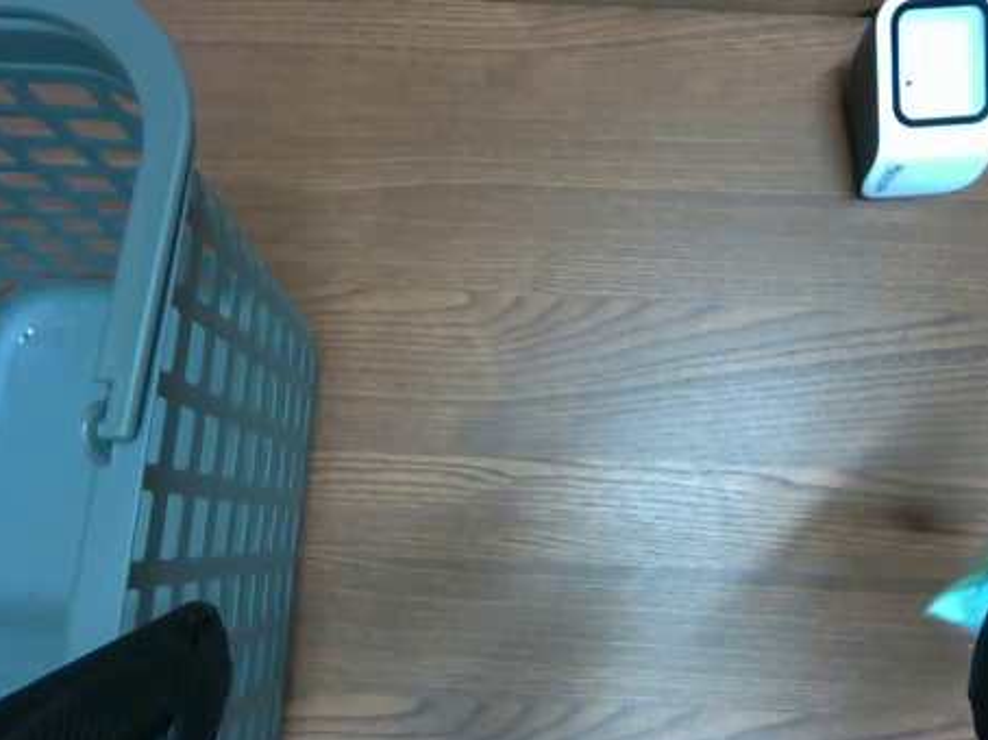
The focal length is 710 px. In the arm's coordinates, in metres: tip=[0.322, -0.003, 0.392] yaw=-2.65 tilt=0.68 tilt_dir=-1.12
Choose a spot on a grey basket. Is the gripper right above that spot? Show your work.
Grey basket: pixel (103, 349)
Going straight down, the gripper lands at: (566, 572)
Gap right in the picture: about -0.151 m
Gap up in the picture: about 0.073 m
Picture right, in the arm's axes = (cos(yaw), sin(yaw)) = (cos(-2.65), sin(-2.65)) = (-0.882, -0.472)
Picture up, in the arm's axes = (-sin(yaw), cos(yaw)) = (0.472, -0.882)
Move = gap right * picture right + gap up * picture up = -0.151 * (-0.882, -0.472) + 0.073 * (0.472, -0.882) = (0.168, 0.007) m
Goal = tip + move = (0.322, -0.003) + (0.168, 0.007) = (0.490, 0.004) m
Distance to move = sqrt(0.168^2 + 0.007^2) = 0.168 m
Lined up (within 0.02 m)? 0.168 >= 0.02, so no
